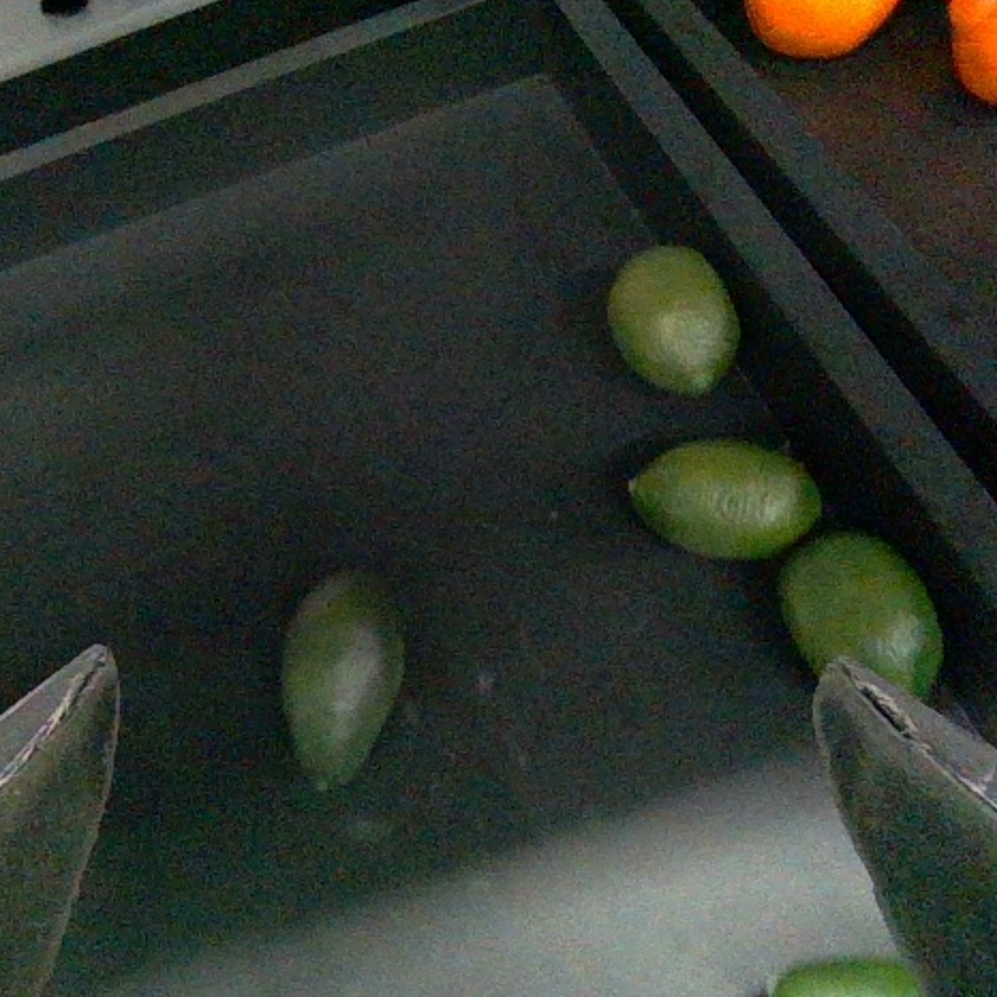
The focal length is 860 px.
the avocado at 672,319 ahead of fingertips along the tool axis	34.3 cm
lateral correction for the avocado at 672,319	13.1 cm right
